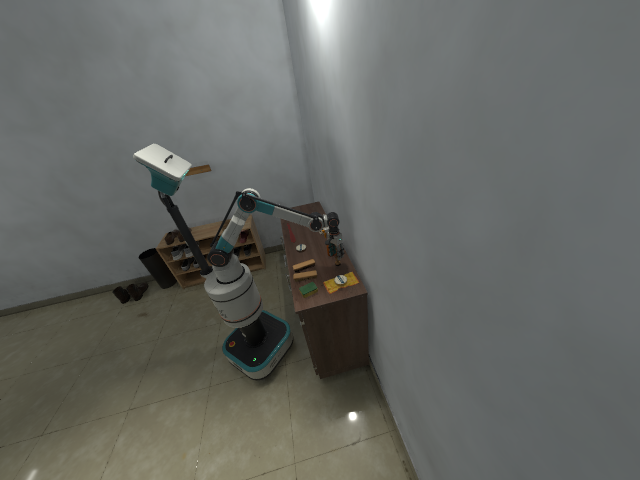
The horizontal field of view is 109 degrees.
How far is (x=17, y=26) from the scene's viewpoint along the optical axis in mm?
1651

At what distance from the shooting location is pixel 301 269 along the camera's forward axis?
5.019 feet

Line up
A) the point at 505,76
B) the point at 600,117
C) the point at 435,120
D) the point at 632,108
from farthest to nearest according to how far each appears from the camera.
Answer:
the point at 435,120 > the point at 505,76 > the point at 600,117 > the point at 632,108

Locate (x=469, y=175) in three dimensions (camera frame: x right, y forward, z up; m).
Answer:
(0.278, 0.430, 0.120)

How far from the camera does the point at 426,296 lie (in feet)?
2.27

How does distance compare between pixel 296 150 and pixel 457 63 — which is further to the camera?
pixel 296 150

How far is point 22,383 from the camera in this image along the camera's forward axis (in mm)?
2034

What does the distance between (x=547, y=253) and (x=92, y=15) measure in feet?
9.65

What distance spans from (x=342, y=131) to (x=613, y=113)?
98.7 centimetres

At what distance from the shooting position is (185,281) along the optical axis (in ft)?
9.23

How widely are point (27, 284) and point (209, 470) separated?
10.235 feet

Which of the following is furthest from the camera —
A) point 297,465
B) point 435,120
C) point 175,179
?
point 297,465

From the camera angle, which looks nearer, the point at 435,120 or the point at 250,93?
the point at 435,120

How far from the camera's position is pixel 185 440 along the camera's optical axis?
1.53 meters

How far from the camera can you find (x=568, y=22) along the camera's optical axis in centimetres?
25.1

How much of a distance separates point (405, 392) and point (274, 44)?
2.71 metres

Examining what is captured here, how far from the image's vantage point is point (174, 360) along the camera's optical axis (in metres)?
2.02

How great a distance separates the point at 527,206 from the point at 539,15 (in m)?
0.23

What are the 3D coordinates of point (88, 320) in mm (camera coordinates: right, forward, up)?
(-2564, 2557, -892)

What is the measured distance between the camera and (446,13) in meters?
0.40

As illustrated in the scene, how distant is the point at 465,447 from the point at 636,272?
2.359 feet

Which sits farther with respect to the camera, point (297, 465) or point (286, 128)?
point (286, 128)

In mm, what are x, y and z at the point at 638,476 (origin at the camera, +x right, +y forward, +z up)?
(391, 284, -291)
